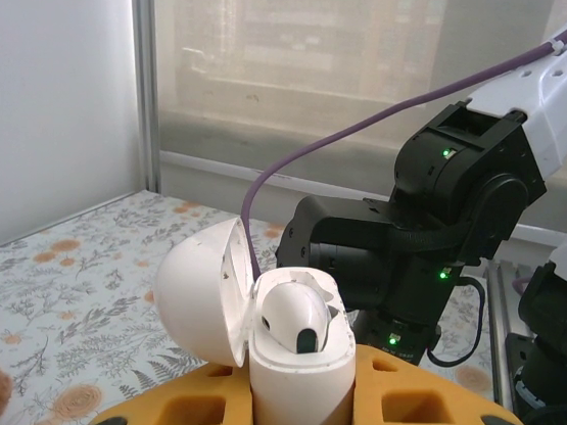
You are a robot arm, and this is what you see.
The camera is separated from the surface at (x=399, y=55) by 0.708 meters.
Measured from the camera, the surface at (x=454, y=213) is 0.239 meters away.
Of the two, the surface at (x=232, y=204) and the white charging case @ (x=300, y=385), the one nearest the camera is the white charging case @ (x=300, y=385).
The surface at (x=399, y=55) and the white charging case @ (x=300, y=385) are 0.740 meters apart.
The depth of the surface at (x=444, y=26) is 0.667 meters.
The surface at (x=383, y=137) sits 0.765 meters from the camera.
